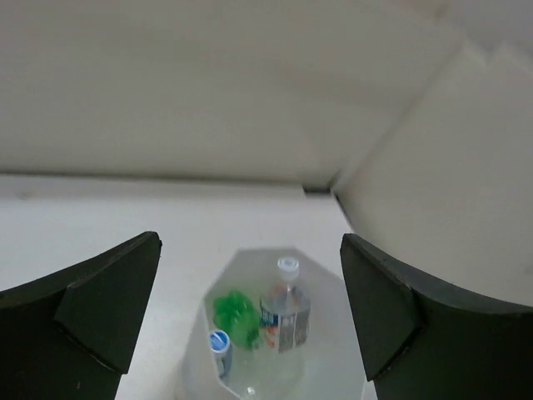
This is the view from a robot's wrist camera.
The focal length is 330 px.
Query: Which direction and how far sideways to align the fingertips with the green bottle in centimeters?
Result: About 3.0 cm left, I think.
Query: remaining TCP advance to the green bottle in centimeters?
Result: Estimated 8.8 cm.
